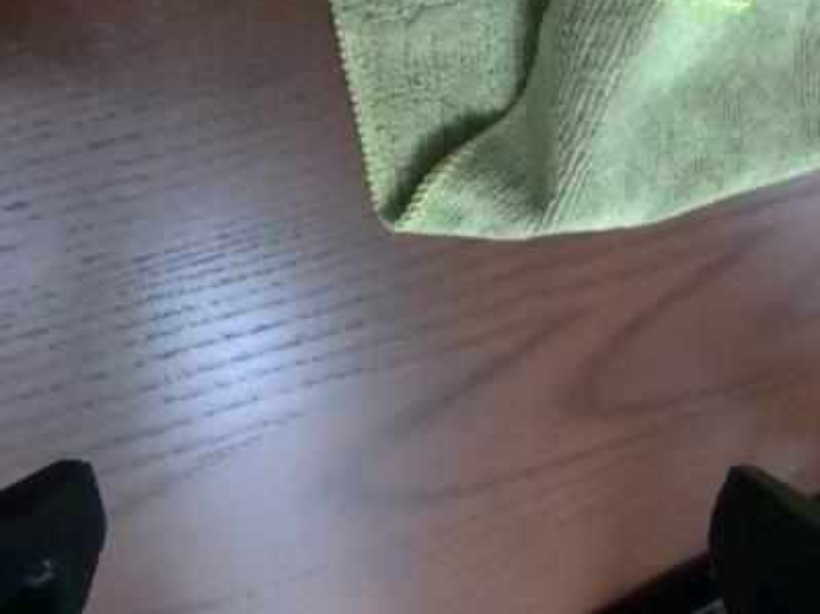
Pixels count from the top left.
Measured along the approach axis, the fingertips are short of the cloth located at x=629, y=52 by 0.11 metres.
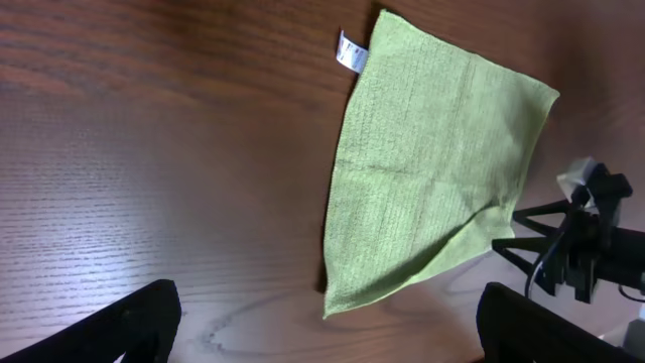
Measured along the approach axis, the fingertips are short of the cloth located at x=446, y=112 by 0.30 metres.
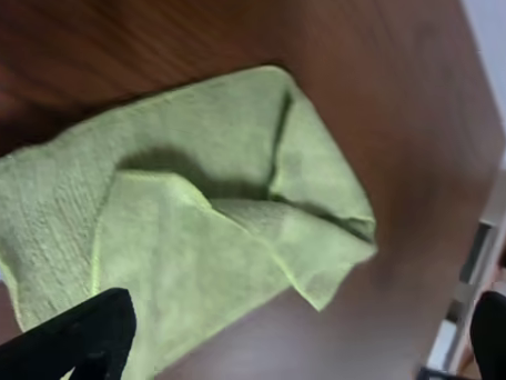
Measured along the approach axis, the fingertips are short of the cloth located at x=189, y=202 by 0.12 metres.
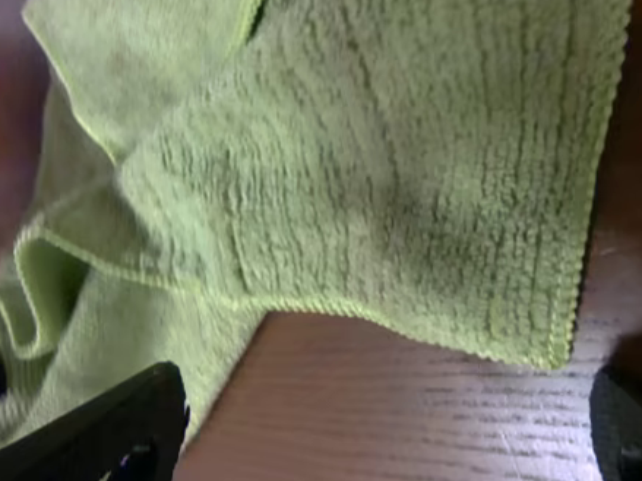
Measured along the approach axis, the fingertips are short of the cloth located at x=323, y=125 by 0.04 metres.
